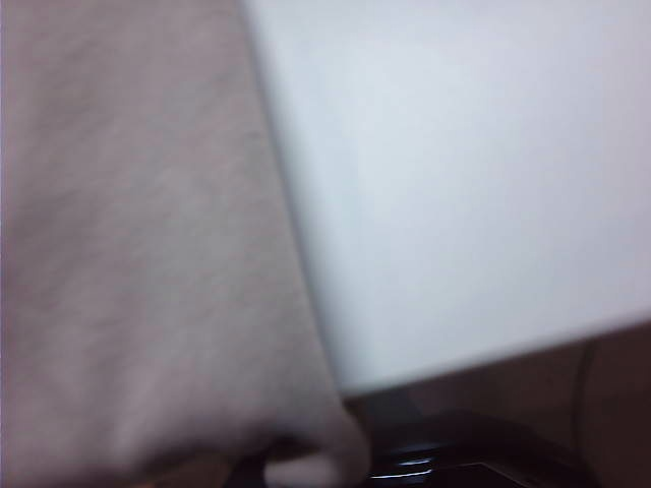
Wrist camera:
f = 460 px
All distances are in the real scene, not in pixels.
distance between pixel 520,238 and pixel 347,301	2.8 cm
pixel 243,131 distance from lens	8.4 cm
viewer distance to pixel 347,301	7.4 cm
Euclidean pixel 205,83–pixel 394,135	4.0 cm
